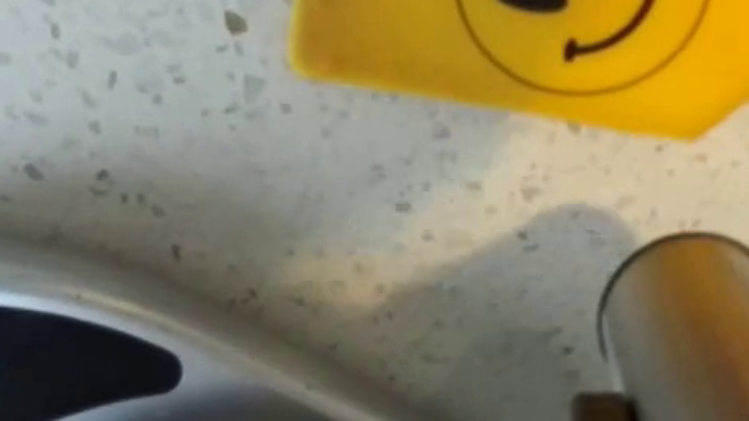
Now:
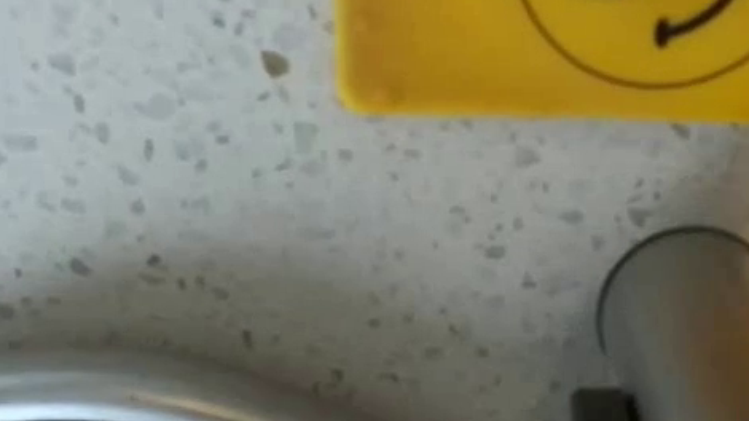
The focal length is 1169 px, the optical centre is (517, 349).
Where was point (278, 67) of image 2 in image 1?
[237, 26]
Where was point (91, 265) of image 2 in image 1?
[44, 172]
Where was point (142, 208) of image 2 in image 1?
[99, 128]
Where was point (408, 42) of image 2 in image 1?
[355, 23]
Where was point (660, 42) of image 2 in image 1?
[568, 57]
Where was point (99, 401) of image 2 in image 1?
[44, 294]
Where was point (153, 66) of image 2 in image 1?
[127, 9]
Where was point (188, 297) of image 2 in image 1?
[129, 211]
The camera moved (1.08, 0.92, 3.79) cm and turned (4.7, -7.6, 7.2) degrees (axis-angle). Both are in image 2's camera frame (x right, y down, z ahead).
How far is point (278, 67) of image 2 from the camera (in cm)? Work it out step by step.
In image 1: (237, 26)
Lens distortion: small
Corrected for the turn = (237, 26) rotated by (-4.7, 7.6, -7.2) degrees = (369, 160)
Parallax in y = 160 - 67 = 93 px
Pixels from centre = 160 - 349 = -189 px
Depth = (focal length · move down - pixels from centre · move ahead) / parallax = (1169 · 0.92 - (-189) · 3.79) / 93 = (1075.48 - (-716.31)) / 93 = 1791.79 / 93 = 19.3 cm
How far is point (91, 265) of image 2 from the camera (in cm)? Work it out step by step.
In image 1: (44, 172)
Lens distortion: small
Corrected for the turn = (44, 172) rotated by (-4.7, 7.6, -7.2) degrees = (207, 323)
Parallax in x = 207 - 91 = 116 px
Pixels from centre = 207 - 517 = -310 px
Depth = (focal length · move right - pixels from centre · move ahead) / parallax = (1169 · 1.08 - (-310) · 3.79) / 116 = (1262.52 - (-1174.9)) / 116 = 2437.42 / 116 = 21.0 cm
